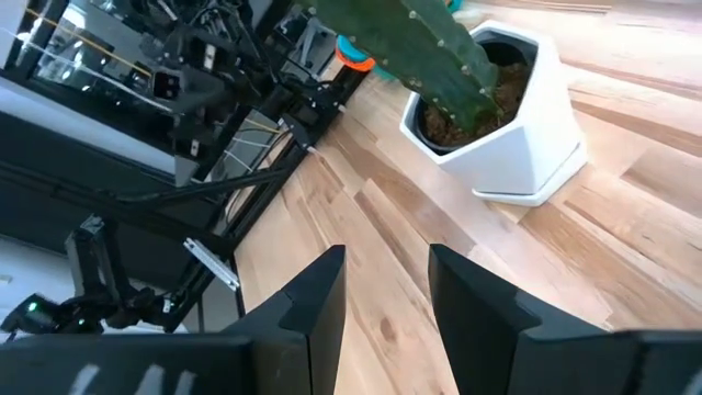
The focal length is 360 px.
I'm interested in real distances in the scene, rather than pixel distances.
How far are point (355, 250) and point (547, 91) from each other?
34.4 centimetres

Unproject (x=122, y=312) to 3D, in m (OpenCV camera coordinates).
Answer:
(-0.526, 0.255, 0.790)

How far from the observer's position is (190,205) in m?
0.827

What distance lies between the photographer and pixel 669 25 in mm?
353

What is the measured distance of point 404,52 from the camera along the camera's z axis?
255 millimetres

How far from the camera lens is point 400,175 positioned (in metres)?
0.541

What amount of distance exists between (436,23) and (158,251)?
3.332 m

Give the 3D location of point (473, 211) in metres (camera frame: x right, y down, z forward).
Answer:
(0.139, 0.016, 0.425)

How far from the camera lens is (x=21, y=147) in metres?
2.690

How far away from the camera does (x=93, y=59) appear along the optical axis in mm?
3055

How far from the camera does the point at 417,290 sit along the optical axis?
0.435m

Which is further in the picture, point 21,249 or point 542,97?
point 21,249

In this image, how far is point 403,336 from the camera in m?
0.421

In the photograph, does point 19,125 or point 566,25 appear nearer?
point 566,25

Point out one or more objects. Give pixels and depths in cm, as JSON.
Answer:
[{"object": "pot", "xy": [514, 110], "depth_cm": 29.4}]

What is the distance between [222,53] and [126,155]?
10.792 ft

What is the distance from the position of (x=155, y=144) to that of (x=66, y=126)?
2.170 ft

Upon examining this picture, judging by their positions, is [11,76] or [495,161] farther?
[11,76]
